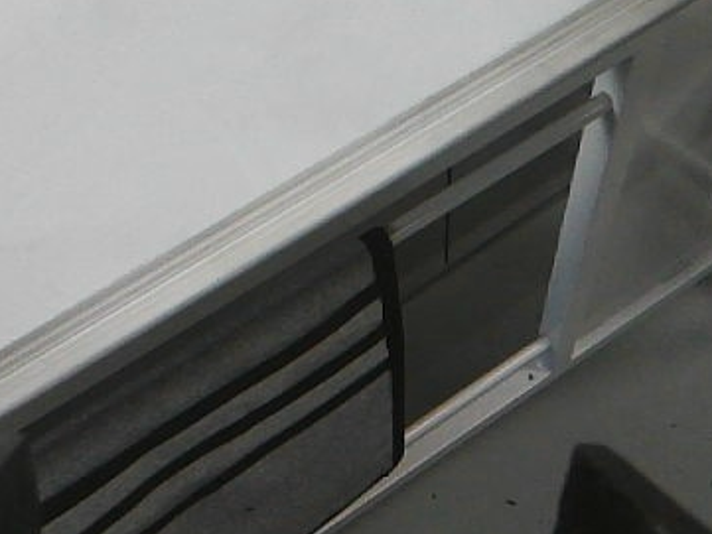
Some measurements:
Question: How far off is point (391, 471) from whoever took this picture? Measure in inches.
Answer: 27.4 inches

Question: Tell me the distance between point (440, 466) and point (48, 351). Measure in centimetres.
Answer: 87.8 centimetres

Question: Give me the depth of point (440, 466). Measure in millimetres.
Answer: 1134 millimetres

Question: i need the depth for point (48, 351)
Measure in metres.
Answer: 0.302 metres

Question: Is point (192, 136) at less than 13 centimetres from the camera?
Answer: No

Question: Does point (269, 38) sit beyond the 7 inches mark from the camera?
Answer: Yes

